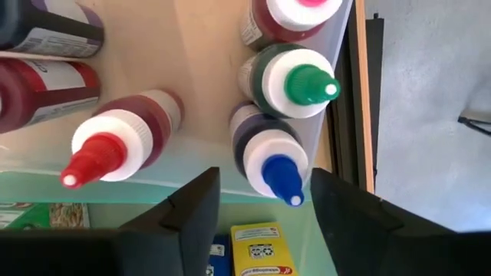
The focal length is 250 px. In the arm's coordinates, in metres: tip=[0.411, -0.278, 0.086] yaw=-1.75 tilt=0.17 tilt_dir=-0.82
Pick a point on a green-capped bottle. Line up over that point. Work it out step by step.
Green-capped bottle: at (295, 80)
Spot straight below the gripper: (268, 178)
Error right in the picture ≈ 0.007 m
Error up in the picture ≈ 0.042 m
Picture right, in the arm's axes = (cos(yaw), sin(yaw)) = (cos(-1.75), sin(-1.75)) = (-0.178, -0.984)
Picture up, in the arm's axes = (-sin(yaw), cos(yaw)) = (0.984, -0.178)
Move = error right × picture right + error up × picture up = 0.007 × (-0.178, -0.984) + 0.042 × (0.984, -0.178) = (0.040, -0.014) m
New position = tip + move = (0.411, -0.278) + (0.040, -0.014) = (0.451, -0.292) m
Length of the move = √(0.040² + (-0.014)²) = 0.042 m
Lined up before the move (within 0.02 m)? 0.042 ≥ 0.02, so no
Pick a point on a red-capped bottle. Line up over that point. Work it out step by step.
Red-capped bottle: at (115, 149)
Spot straight below the gripper: (268, 178)
Error right in the picture ≈ -0.059 m
Error up in the picture ≈ 0.017 m
Picture right, in the arm's axes = (cos(yaw), sin(yaw)) = (cos(-1.75), sin(-1.75)) = (-0.178, -0.984)
Picture up, in the arm's axes = (-sin(yaw), cos(yaw)) = (0.984, -0.178)
Move = error right × picture right + error up × picture up = -0.059 × (-0.178, -0.984) + 0.017 × (0.984, -0.178) = (0.027, 0.055) m
New position = tip + move = (0.411, -0.278) + (0.027, 0.055) = (0.438, -0.223) m
Length of the move = √(0.027² + 0.055²) = 0.061 m
Lined up before the move (within 0.02 m)? 0.061 ≥ 0.02, so no
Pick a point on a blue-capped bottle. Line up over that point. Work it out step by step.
Blue-capped bottle: at (268, 156)
Spot straight below the gripper: (268, 178)
Error right in the picture ≈ -0.002 m
Error up in the picture ≈ 0.011 m
Picture right, in the arm's axes = (cos(yaw), sin(yaw)) = (cos(-1.75), sin(-1.75)) = (-0.178, -0.984)
Picture up, in the arm's axes = (-sin(yaw), cos(yaw)) = (0.984, -0.178)
Move = error right × picture right + error up × picture up = -0.002 × (-0.178, -0.984) + 0.011 × (0.984, -0.178) = (0.011, 0.000) m
New position = tip + move = (0.411, -0.278) + (0.011, 0.000) = (0.422, -0.278) m
Length of the move = √(0.011² + 0.000²) = 0.011 m
Lined up before the move (within 0.02 m)? 0.011 < 0.02, so yes
